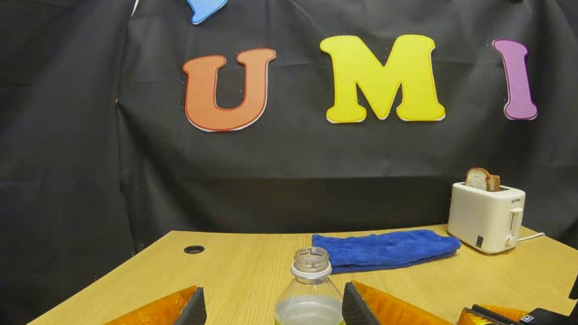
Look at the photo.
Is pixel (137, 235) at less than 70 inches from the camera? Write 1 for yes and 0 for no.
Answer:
1
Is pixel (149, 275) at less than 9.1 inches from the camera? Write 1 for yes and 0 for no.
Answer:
0
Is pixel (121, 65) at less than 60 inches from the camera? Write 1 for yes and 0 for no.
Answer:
1
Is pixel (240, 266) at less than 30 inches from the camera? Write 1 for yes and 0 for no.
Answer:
1
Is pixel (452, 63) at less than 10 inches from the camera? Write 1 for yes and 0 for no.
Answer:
0
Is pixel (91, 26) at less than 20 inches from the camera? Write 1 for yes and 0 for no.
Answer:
0
